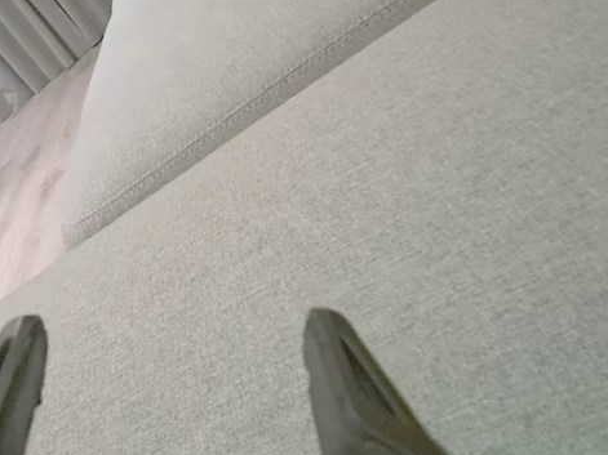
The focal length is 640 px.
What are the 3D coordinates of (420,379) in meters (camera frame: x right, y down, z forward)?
(0.035, 0.047, 0.202)

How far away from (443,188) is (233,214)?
0.12 m

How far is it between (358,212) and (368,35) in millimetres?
362

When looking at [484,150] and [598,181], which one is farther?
[484,150]

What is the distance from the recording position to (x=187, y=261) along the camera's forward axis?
0.32 metres

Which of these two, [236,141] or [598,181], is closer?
[598,181]

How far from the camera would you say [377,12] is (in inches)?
23.40

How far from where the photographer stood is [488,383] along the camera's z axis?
192 mm

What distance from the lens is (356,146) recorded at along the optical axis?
32.3 centimetres

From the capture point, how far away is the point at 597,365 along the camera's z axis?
0.18 meters

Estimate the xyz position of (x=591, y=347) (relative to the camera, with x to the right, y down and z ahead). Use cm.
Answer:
(7.5, 3.3, 18.7)

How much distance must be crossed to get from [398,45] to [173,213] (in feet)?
0.54

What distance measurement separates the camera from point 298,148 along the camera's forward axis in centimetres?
35.8

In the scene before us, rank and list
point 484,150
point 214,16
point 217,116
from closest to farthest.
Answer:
point 484,150
point 217,116
point 214,16

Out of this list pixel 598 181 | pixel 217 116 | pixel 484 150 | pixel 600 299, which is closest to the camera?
pixel 600 299

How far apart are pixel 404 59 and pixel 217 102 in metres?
0.28

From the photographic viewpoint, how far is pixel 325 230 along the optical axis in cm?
28.0

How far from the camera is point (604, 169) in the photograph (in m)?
0.23

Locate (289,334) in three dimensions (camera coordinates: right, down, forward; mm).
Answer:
(-5, 41, 243)

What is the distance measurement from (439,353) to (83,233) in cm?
50.8

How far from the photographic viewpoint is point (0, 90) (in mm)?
3562

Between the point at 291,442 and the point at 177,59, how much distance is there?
585mm

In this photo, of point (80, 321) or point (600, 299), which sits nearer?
point (600, 299)
